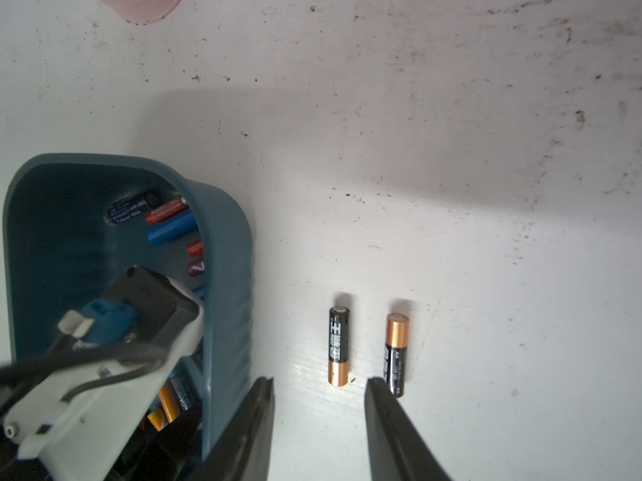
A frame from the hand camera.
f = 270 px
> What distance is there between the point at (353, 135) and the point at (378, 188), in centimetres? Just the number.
3.6
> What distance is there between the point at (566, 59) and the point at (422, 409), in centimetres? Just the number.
20.7
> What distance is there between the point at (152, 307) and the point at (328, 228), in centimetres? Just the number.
11.0
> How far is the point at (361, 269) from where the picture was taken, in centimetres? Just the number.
18.2
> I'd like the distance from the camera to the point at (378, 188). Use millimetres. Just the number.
174
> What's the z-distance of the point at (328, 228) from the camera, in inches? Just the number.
7.3
